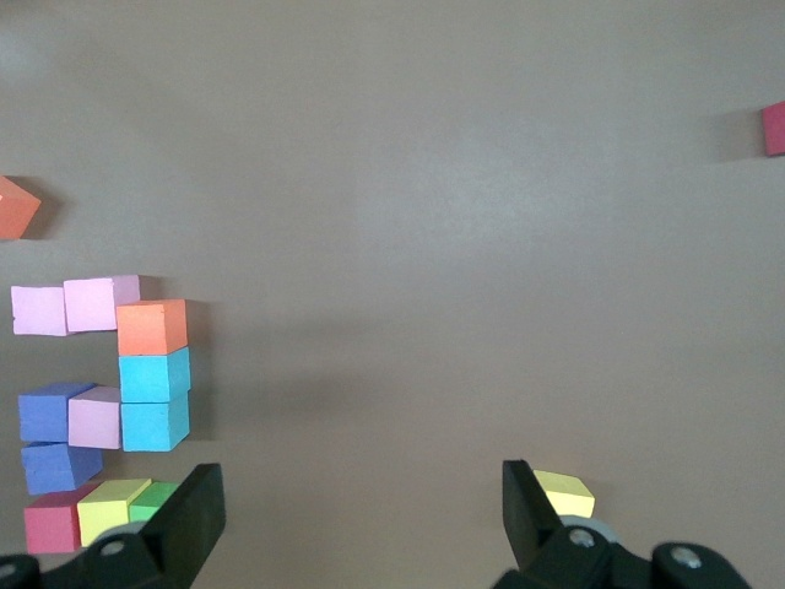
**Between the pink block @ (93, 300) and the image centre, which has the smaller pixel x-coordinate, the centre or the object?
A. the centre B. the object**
B

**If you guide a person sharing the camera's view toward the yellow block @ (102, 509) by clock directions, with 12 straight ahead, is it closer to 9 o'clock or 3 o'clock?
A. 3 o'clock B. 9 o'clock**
B

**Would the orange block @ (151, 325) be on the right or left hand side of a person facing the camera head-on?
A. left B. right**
B

